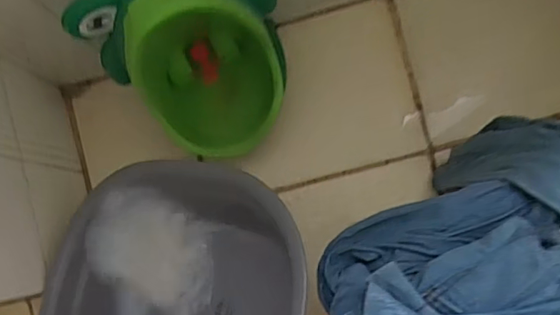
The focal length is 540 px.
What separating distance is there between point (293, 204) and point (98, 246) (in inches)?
10.84

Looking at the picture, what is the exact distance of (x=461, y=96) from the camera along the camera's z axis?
85.1 cm

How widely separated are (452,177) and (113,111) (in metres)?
0.48

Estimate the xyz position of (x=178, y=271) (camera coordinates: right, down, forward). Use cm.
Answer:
(-11.9, 13.4, 60.9)

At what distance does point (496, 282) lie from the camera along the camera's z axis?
437 millimetres

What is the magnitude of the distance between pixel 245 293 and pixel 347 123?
0.29 m

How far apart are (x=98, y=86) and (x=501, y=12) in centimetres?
57.5

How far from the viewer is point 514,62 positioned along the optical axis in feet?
2.71

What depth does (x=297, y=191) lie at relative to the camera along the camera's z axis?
75.3 centimetres

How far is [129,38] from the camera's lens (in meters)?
0.53

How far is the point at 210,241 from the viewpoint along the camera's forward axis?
0.61 meters

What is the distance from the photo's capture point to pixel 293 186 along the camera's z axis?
0.75m

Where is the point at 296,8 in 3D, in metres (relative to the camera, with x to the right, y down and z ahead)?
(0.017, -0.193, 0.770)

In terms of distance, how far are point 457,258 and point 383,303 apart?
0.09 m

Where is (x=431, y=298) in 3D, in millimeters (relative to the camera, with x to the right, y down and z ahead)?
(120, 115, 433)

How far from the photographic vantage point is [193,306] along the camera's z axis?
595mm

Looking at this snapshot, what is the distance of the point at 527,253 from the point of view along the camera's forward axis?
42.4 cm

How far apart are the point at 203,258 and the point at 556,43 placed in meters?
0.56
